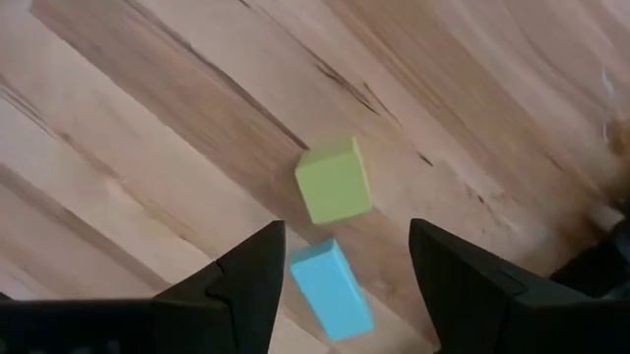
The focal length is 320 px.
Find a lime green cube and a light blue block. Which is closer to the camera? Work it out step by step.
Lime green cube: at (335, 181), depth ≈ 14.7 cm
Light blue block: at (331, 289), depth ≈ 18.6 cm
Depths: 14.7 < 18.6
Closer: lime green cube
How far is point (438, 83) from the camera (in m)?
0.157
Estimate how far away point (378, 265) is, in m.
0.195
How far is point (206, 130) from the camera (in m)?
0.172
